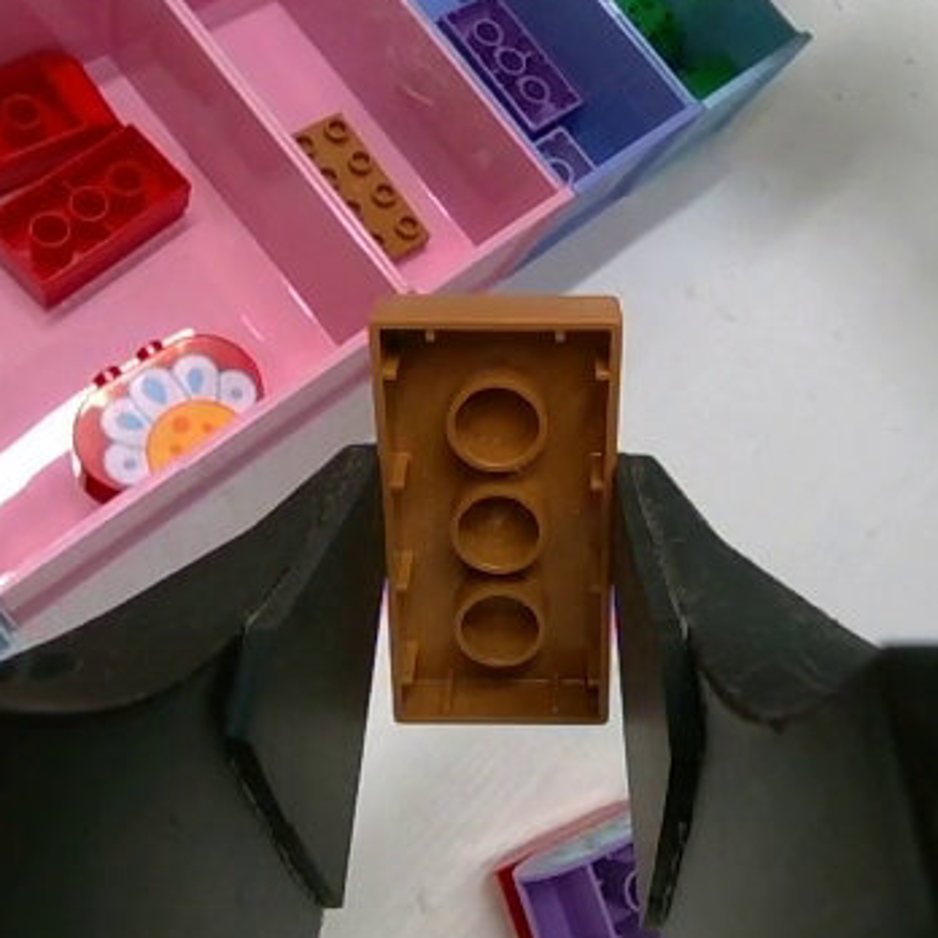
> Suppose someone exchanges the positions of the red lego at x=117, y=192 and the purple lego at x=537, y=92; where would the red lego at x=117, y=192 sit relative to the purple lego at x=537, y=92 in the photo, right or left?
Right.
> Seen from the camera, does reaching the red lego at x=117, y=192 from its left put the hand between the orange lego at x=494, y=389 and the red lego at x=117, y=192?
No.
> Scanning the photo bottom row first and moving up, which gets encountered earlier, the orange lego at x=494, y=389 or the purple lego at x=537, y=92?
The orange lego.
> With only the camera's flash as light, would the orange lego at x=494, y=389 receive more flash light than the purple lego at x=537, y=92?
Yes.
